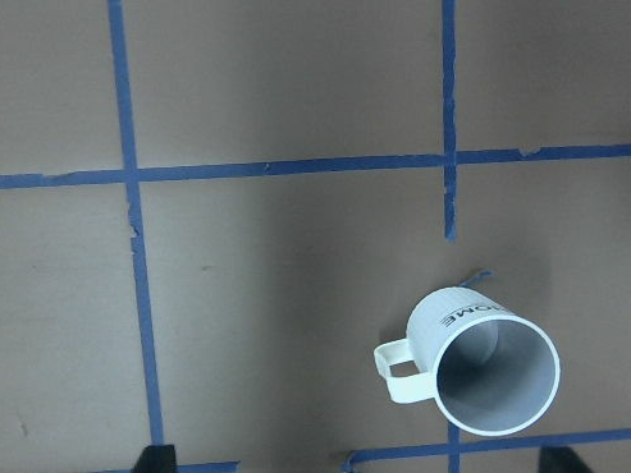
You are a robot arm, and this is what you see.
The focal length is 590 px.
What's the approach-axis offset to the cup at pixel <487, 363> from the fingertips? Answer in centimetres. About 30.5 cm.
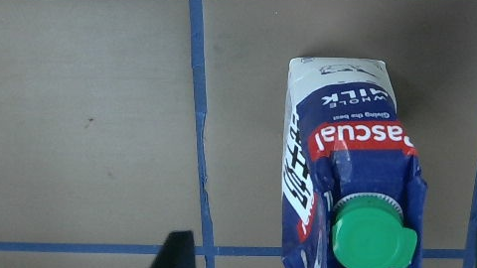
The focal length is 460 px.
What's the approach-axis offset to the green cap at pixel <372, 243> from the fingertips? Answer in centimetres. About 2.9 cm.
